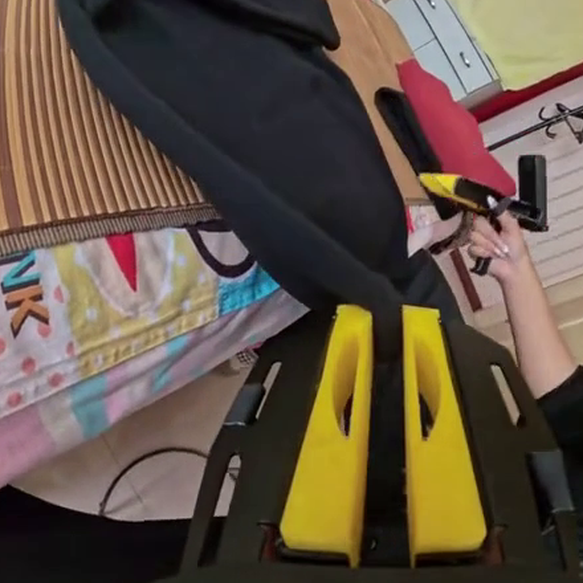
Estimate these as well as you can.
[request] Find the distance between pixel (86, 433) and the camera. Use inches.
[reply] 12.8 in
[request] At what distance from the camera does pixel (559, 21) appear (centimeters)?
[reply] 197.0 cm
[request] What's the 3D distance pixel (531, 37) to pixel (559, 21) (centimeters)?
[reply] 28.2 cm
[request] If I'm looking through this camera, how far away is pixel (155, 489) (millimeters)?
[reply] 1075 mm
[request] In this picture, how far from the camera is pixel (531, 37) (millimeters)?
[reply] 2145 mm
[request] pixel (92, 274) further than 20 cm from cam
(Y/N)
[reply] Y
